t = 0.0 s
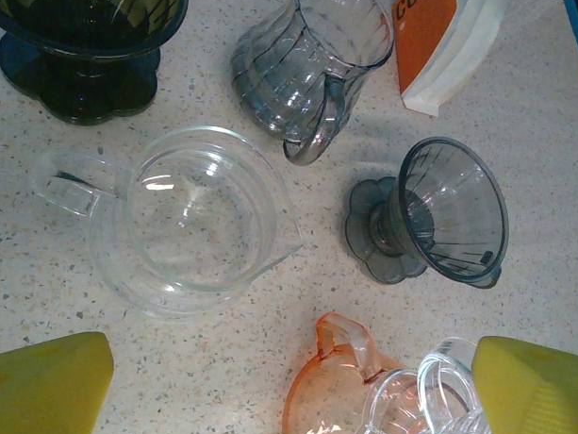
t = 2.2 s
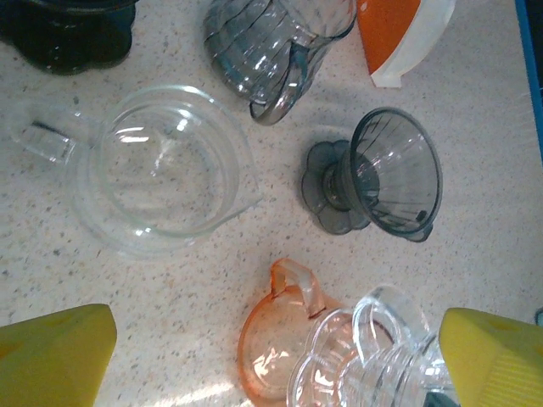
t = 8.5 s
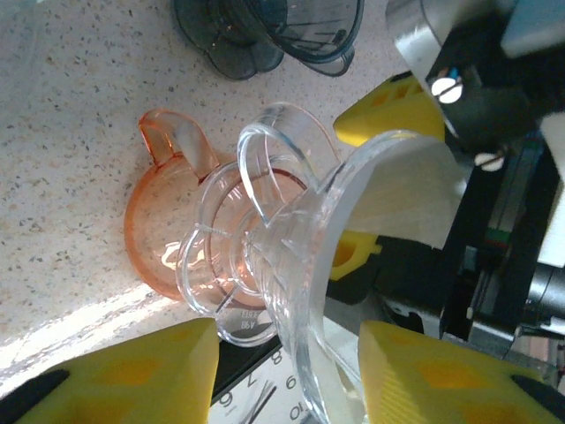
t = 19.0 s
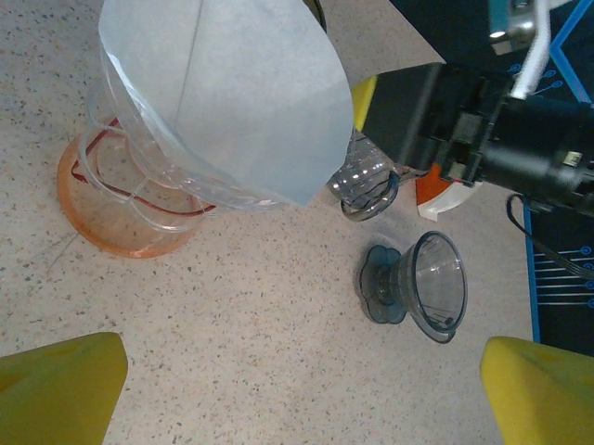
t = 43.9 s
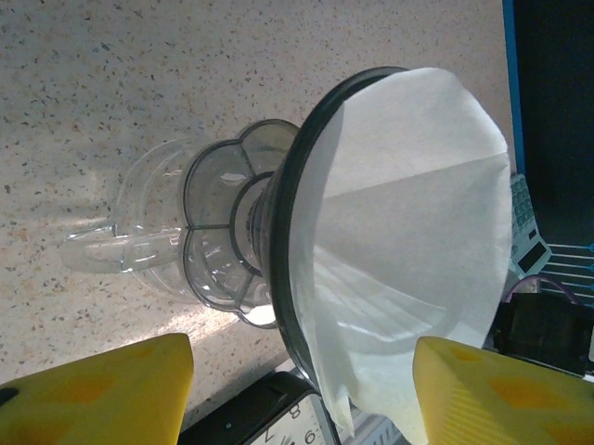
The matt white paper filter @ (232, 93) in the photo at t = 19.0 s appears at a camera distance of 5.5 inches.
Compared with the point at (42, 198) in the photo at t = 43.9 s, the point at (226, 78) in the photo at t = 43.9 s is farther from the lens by 2.6 inches.
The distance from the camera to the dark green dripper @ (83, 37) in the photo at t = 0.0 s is 9.5 inches.
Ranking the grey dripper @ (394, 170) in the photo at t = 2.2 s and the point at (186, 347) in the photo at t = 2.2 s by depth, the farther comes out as the grey dripper @ (394, 170) in the photo at t = 2.2 s.
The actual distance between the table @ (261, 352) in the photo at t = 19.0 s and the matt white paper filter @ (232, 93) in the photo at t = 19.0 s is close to 9.6 inches.
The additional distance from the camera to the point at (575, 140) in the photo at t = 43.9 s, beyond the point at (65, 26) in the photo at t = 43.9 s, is 14.7 inches.
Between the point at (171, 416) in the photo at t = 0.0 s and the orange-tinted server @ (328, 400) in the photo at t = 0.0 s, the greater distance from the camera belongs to the orange-tinted server @ (328, 400) in the photo at t = 0.0 s.
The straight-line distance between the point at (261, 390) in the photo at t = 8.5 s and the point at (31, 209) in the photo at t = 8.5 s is 7.7 inches.
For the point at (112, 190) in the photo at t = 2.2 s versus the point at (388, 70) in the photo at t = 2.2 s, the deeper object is the point at (388, 70) in the photo at t = 2.2 s.
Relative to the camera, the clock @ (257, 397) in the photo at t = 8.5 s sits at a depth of 10.1 inches.
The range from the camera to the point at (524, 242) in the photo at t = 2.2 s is 20.1 inches.
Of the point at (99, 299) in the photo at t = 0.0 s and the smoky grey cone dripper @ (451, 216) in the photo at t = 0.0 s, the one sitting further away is the smoky grey cone dripper @ (451, 216) in the photo at t = 0.0 s.
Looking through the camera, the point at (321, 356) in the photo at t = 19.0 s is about 14.3 inches away.
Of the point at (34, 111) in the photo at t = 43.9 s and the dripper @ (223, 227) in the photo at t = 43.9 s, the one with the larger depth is the point at (34, 111) in the photo at t = 43.9 s.
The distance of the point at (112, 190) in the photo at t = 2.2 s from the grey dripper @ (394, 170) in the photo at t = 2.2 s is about 9.5 inches.
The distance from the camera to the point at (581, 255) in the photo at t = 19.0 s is 29.5 inches.
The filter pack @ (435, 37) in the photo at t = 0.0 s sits 13.6 inches from the camera.
